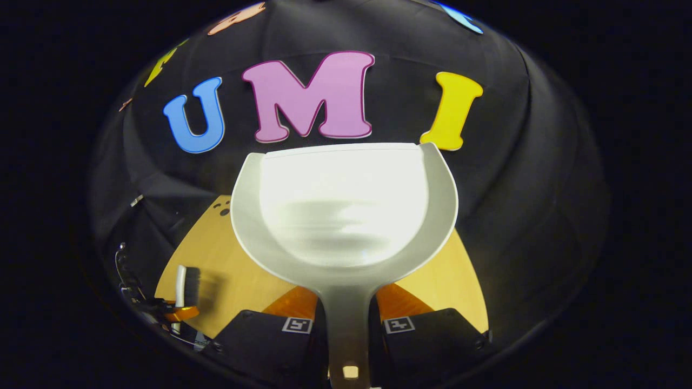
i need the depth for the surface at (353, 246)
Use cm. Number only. 14.3
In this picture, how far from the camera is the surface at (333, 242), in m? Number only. 0.145
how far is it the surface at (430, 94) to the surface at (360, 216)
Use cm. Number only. 19.1
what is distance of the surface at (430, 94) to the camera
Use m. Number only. 0.159
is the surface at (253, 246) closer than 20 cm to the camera yes
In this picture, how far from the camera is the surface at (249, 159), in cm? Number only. 15.6
